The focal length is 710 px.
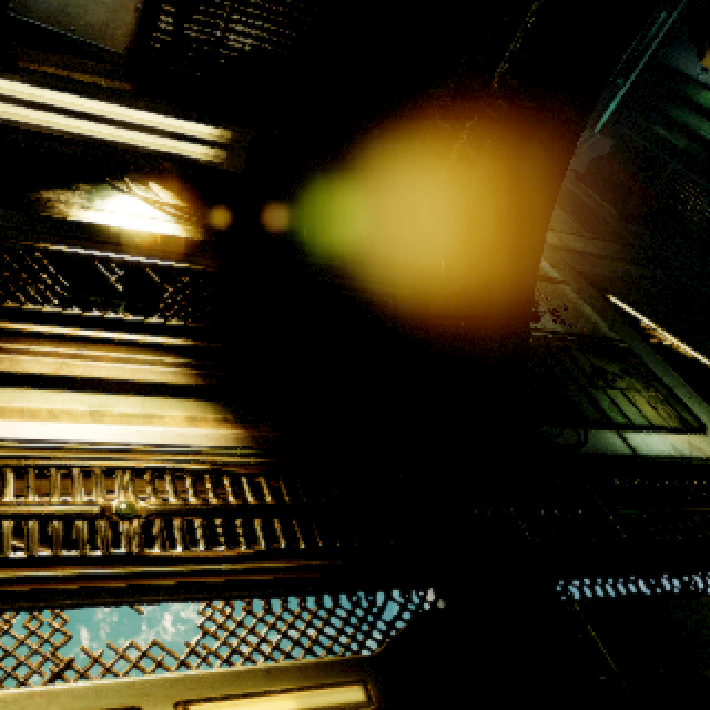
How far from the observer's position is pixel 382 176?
15.0ft

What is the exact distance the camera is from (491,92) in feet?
12.5

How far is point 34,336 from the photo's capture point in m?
2.88

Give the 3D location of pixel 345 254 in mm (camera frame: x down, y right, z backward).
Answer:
(-558, -64, -3797)

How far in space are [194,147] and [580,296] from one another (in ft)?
11.5

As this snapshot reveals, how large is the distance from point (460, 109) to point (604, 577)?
2.43 metres

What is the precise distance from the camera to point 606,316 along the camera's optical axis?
5.86 m

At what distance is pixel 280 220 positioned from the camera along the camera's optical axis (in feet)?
12.4

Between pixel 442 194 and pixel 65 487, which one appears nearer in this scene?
pixel 65 487

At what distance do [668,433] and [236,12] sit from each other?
12.6 ft

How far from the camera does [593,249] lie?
903 centimetres

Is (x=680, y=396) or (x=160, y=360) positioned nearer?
(x=160, y=360)

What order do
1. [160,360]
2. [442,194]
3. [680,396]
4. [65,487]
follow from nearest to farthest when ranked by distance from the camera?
[65,487], [160,360], [442,194], [680,396]

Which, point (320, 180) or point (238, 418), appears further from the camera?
point (320, 180)

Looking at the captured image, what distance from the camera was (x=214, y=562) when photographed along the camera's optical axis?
2.60m

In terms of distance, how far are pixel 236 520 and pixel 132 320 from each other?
987 millimetres

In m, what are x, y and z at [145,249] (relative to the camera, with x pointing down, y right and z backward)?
(-0.49, -0.97, -3.14)

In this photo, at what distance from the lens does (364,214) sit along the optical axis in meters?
4.22

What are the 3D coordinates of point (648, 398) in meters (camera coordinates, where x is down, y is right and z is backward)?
(0.21, 1.85, -5.09)

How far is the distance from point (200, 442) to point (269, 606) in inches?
26.5

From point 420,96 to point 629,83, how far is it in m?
8.45

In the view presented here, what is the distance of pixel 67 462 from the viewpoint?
2.58 meters

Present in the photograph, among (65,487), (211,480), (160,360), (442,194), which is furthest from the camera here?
(442,194)
